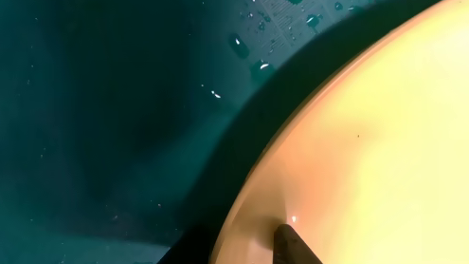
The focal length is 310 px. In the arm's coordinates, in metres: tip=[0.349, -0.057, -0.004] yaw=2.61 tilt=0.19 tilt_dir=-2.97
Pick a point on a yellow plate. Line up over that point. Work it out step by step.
Yellow plate: at (398, 172)
Spot straight below the gripper: (238, 238)
Offset right in the picture: about 0.054 m
Offset up in the picture: about 0.017 m
Picture right, in the arm's axes = (cos(yaw), sin(yaw)) = (cos(2.61), sin(2.61)) = (-0.862, 0.507)
Picture up, in the arm's axes = (-sin(yaw), cos(yaw)) = (-0.507, -0.862)
Move = offset right * picture right + offset up * picture up = 0.054 * (-0.862, 0.507) + 0.017 * (-0.507, -0.862) = (-0.055, 0.013) m
Goal = tip + move = (0.349, -0.057) + (-0.055, 0.013) = (0.294, -0.044) m
Distance to move = sqrt((-0.055)^2 + 0.013^2) = 0.057 m
Lined up before the move (within 0.02 m)? 0.057 >= 0.02, so no
